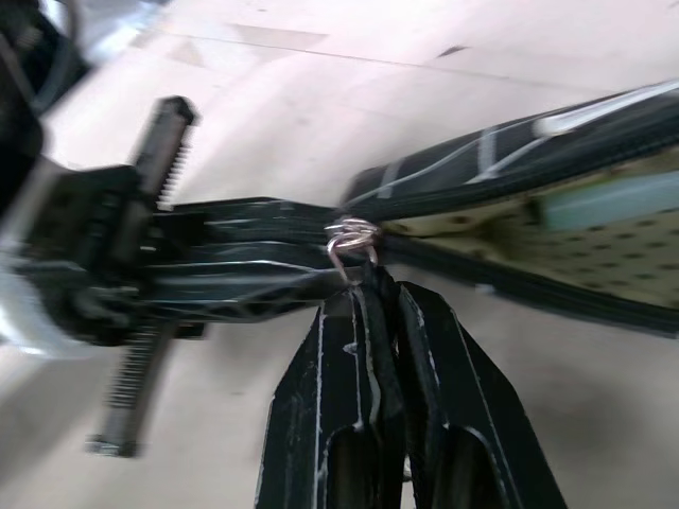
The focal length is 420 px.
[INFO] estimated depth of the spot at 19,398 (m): 0.227
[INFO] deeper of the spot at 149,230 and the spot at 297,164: spot at 297,164
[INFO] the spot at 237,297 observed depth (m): 0.111
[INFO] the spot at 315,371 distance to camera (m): 0.065
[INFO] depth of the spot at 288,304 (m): 0.113
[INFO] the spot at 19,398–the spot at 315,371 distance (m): 0.243
